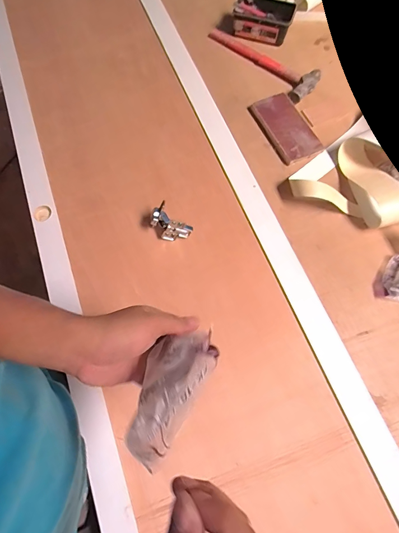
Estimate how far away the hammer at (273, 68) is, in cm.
77.9
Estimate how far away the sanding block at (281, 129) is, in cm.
71.1
